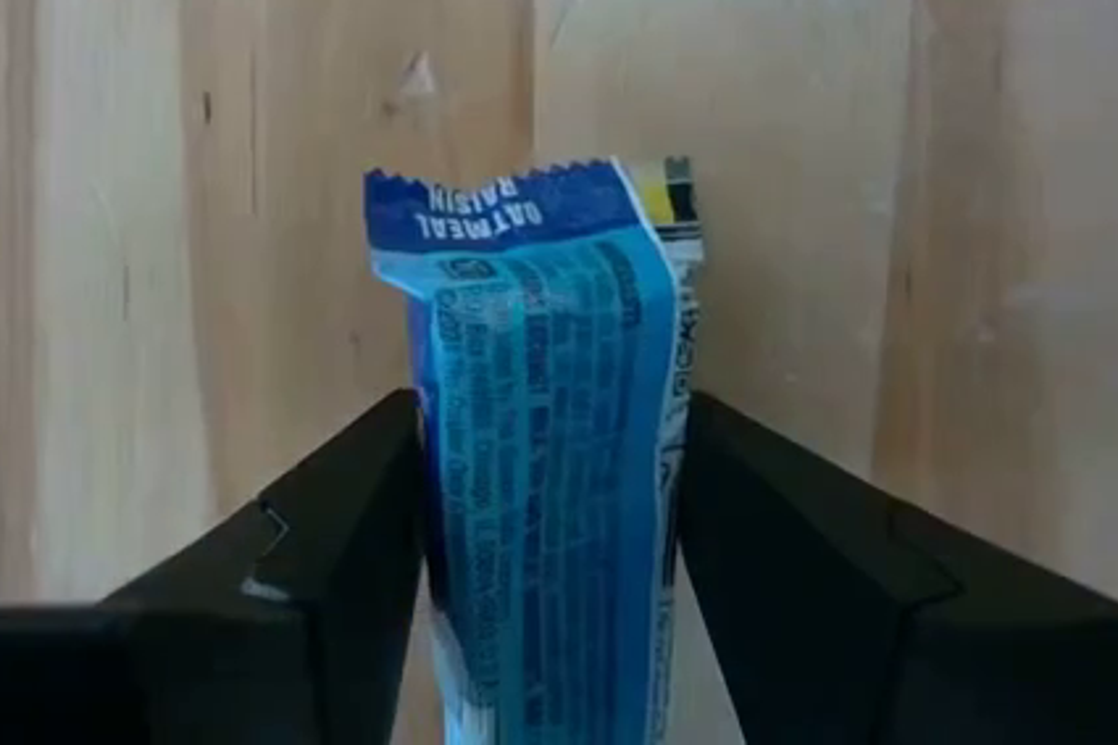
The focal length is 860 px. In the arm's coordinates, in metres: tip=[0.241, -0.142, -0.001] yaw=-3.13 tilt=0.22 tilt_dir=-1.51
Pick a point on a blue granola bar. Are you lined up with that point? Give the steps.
Blue granola bar: pixel (543, 430)
Where the gripper would land: (551, 428)
Gap right in the image ~ -0.003 m
Gap up in the image ~ 0.008 m
Image right, in the arm's axes = (cos(yaw), sin(yaw)) = (cos(-3.13), sin(-3.13)) = (-1.000, -0.012)
Image up, in the arm's axes = (-sin(yaw), cos(yaw)) = (0.012, -1.000)
Move = gap right * image right + gap up * image up = -0.003 * (-1.000, -0.012) + 0.008 * (0.012, -1.000) = (0.003, -0.008) m
New position = tip + move = (0.241, -0.142) + (0.003, -0.008) = (0.244, -0.150) m
Length of the move = sqrt(0.003**2 + (-0.008)**2) = 0.009 m
Lined up (within 0.02 m)? 0.009 < 0.02, so yes
